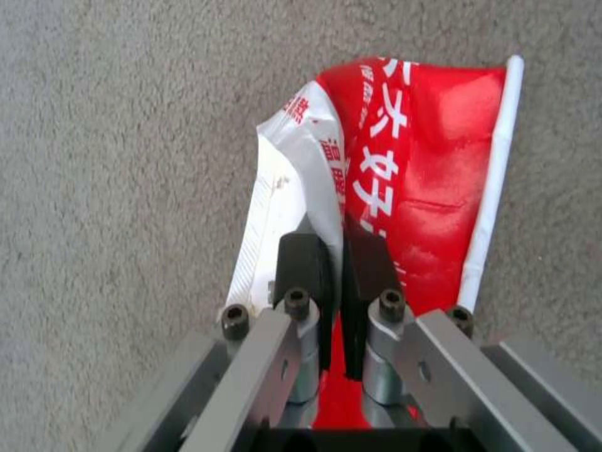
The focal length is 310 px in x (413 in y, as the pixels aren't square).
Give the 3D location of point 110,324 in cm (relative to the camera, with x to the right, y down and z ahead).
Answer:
(-11.7, 4.6, 18.7)

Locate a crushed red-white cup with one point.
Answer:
[402,182]

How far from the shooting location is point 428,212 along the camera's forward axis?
125 millimetres

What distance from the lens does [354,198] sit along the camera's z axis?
0.130m

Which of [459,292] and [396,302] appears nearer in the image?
[396,302]

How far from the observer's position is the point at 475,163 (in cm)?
12.1

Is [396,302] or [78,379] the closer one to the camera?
[396,302]

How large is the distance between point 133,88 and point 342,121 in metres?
0.126

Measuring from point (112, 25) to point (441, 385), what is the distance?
21.3cm

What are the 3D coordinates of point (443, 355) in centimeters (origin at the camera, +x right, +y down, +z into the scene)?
(3.2, 2.2, 6.8)

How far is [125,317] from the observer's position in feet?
0.603

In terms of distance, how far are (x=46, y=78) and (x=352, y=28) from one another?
0.195m

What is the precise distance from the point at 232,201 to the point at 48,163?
134mm

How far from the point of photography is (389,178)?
128 mm

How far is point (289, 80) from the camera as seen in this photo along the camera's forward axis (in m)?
0.152

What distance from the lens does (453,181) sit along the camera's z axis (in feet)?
0.403

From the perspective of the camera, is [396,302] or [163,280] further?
[163,280]

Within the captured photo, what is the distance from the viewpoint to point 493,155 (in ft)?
0.387
